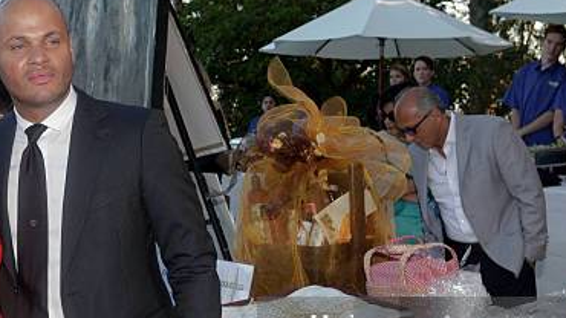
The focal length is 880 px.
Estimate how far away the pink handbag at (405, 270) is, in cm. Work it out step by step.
Edges: (363, 270), (459, 269)
Actual span ≈ 23.8 cm
Span in the image = √((459 - 363)² + (270 - 269)²) = 96 px
Depth = focal length · actual span / span in the image = 880 · 23.8 / 96 = 218.2 cm
